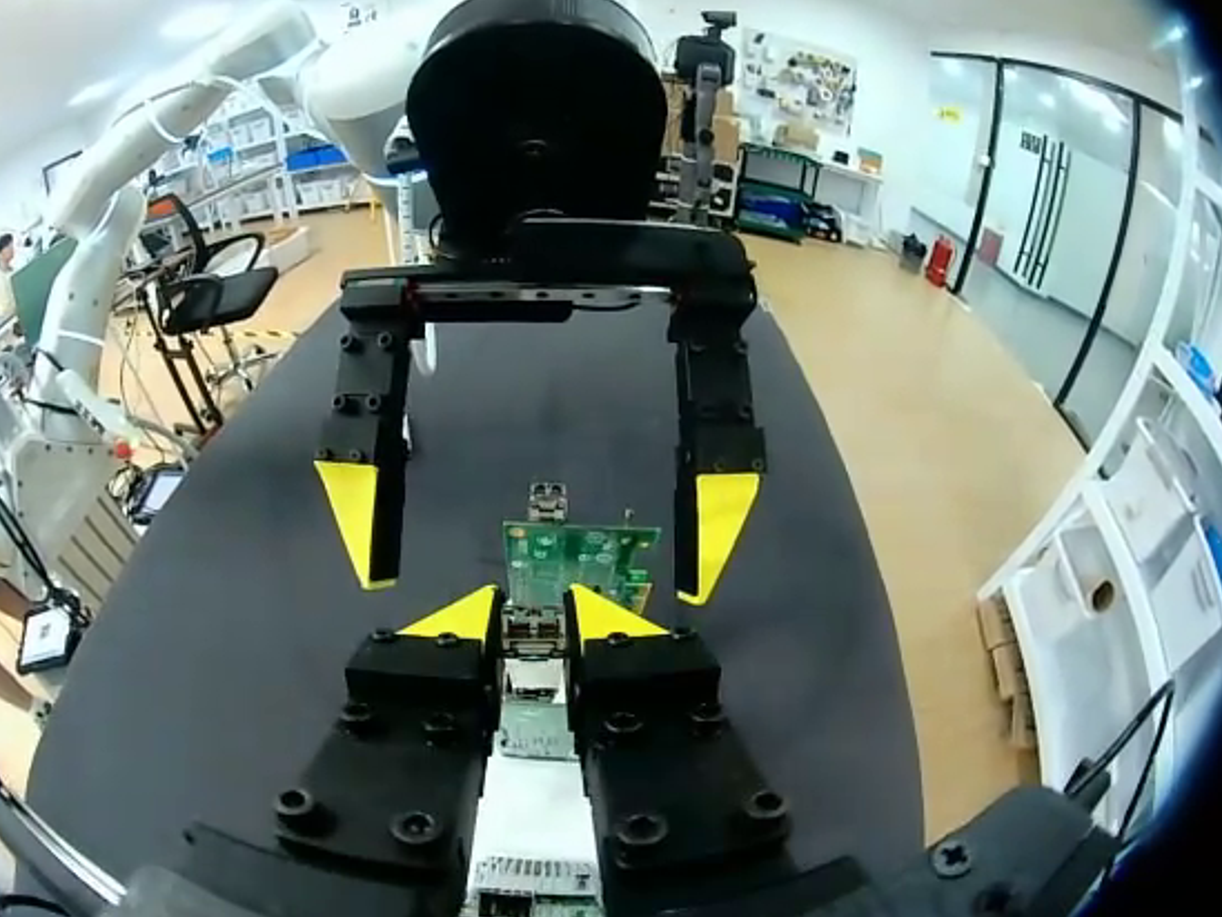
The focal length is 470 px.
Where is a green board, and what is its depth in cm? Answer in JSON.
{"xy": [553, 557], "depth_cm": 19.9}
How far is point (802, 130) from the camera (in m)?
3.068
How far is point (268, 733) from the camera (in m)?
0.220
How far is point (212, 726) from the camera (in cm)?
21.3
